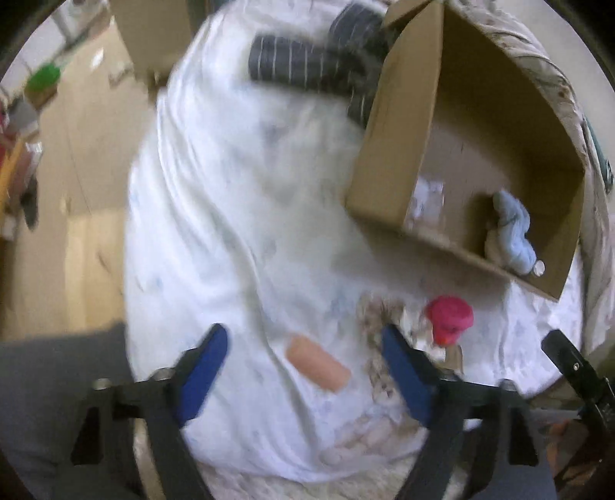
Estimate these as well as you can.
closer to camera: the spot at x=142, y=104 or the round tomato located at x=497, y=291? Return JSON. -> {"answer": null}
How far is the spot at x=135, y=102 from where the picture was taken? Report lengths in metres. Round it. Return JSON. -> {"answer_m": 0.59}
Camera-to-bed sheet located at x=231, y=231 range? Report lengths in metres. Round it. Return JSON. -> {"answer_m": 0.17}
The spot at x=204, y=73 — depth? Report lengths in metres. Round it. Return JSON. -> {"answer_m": 0.18}
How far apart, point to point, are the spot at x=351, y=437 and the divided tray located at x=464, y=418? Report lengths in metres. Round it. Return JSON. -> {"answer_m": null}
